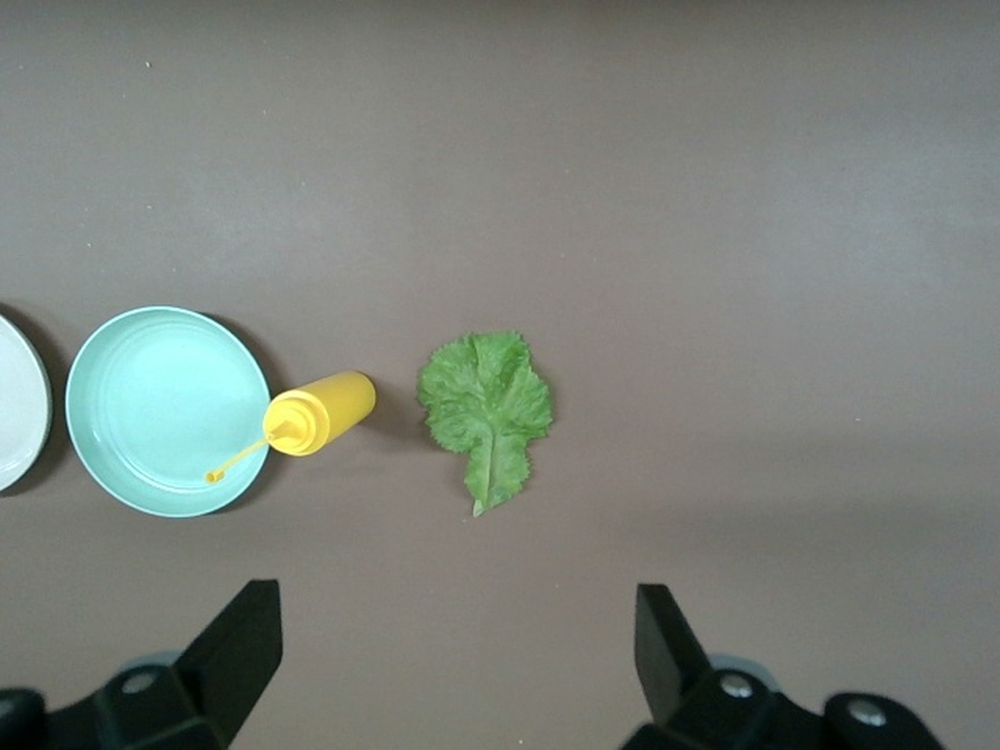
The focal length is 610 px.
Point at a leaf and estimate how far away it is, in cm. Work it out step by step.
Pixel: (480, 391)
Edges: (455, 341), (524, 480)
Span in the image = √((524 − 455)² + (480 − 341)²) = 155 px
Real span ≈ 14.2 cm
Distance from the camera = focal length × real span ÷ span in the image = 610 × 14.2 ÷ 155 = 55.9 cm
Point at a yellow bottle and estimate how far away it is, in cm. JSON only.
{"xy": [310, 414], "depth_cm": 42.1}
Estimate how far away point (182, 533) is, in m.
0.599
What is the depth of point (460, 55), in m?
0.525
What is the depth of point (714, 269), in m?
0.533
